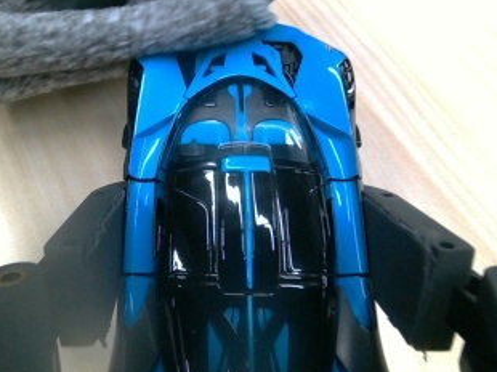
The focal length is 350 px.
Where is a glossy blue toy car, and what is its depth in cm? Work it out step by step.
Position in the image: (247, 300)
Endpoints: (126, 203), (359, 200)
Size in the image = √((359 - 126)² + (203 - 200)²) = 233 px
True size ≈ 5.4 cm
Distance = focal length · true size / size in the image = 350 · 5.4 / 233 = 8.1 cm
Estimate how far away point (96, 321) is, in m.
0.070
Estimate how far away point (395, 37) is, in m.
0.176
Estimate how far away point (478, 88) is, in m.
0.165
